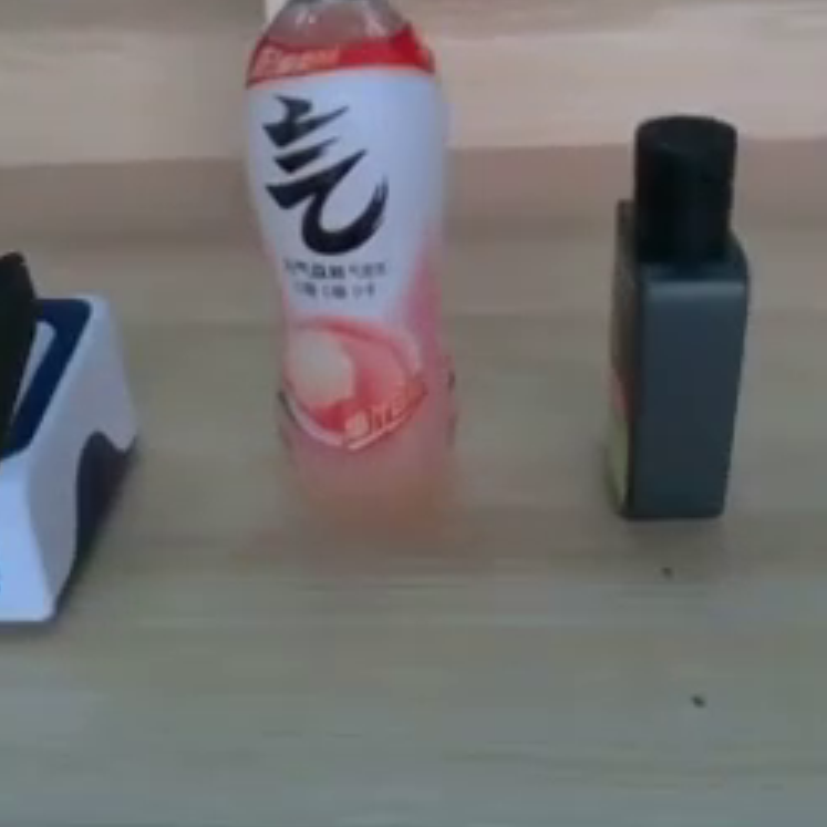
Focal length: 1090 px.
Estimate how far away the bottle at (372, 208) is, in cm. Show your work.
Real span ≈ 5.6 cm
Edge pixels: (258, 211), (440, 207)
Apparent span = √((440 − 258)² + (211 − 207)²) = 182 px
Depth = focal length × real span / apparent span = 1090 × 5.6 / 182 = 33.5 cm
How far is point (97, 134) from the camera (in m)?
0.69
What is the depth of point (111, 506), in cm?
40.6
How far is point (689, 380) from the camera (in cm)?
35.7
